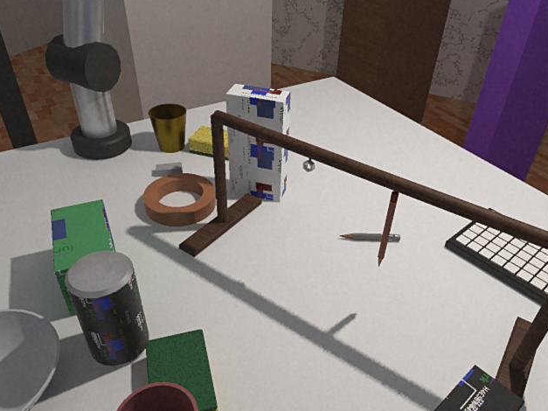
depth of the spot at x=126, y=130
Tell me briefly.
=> That's 88 centimetres.
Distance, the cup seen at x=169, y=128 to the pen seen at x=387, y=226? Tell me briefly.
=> I'd say 49 centimetres.
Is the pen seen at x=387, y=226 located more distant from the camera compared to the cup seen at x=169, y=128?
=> Nope.
